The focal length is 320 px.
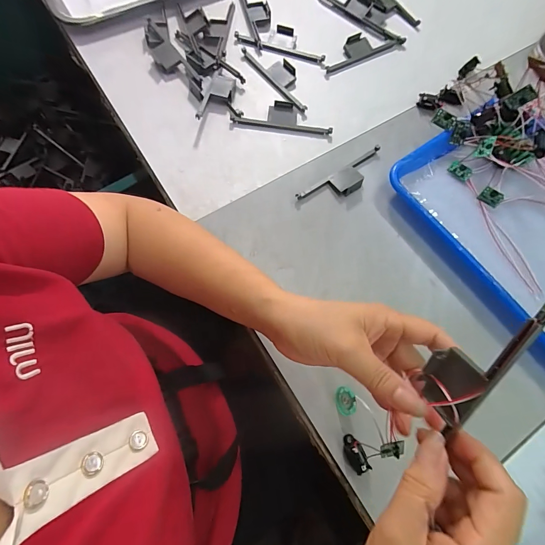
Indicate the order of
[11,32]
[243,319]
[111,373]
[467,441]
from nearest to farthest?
[467,441], [111,373], [243,319], [11,32]

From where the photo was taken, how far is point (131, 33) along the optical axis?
46.7cm

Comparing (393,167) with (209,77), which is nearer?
(393,167)

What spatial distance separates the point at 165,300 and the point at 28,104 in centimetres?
58.9

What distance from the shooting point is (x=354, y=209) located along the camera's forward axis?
16.00 inches

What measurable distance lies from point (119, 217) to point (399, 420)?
0.947 feet

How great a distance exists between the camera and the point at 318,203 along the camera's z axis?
1.331 feet

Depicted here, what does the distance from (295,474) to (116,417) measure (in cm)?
49.9

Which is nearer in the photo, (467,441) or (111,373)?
(467,441)

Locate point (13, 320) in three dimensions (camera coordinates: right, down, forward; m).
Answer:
(-0.153, 0.029, 0.187)

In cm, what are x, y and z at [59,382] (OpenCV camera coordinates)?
(-13.6, 7.0, 20.1)

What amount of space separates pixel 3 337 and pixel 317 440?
282 mm

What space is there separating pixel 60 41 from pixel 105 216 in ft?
1.999

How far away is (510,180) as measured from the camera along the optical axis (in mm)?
414

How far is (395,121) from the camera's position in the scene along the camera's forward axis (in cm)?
46.2

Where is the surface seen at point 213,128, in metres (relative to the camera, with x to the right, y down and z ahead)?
(-0.080, -0.197, 0.433)

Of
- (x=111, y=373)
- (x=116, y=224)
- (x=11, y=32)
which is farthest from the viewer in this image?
(x=11, y=32)

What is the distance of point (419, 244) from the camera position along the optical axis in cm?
39.4

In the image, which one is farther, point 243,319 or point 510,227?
point 510,227

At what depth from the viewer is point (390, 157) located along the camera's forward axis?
438 mm

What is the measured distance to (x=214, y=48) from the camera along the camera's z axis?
1.531 feet

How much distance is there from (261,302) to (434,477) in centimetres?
15.2

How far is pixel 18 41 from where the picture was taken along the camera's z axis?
0.627 meters
